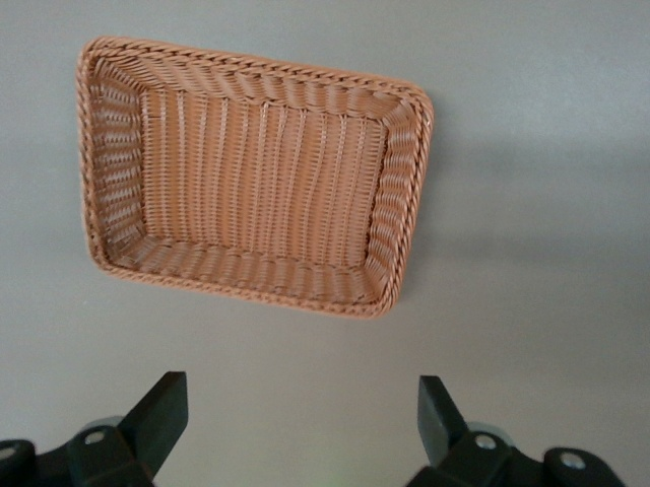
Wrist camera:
Question: how wide is the brown basket @ (101, 152), more than 0.6 m? Write 1 for yes and 0 for no.
Answer: 0

Question: What's the biggest dimension of the brown basket @ (101, 152)? Roughly is fine.
Answer: 0.34 m

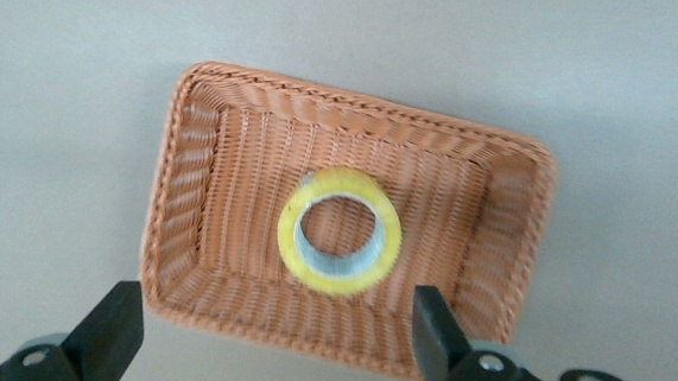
Question: how wide is the basket @ (352, 99), more than 0.14 m? Write 1 for yes and 0 for no.
Answer: 1

Question: What's the biggest dimension of the basket @ (352, 99)? Roughly is fine.
Answer: 0.34 m

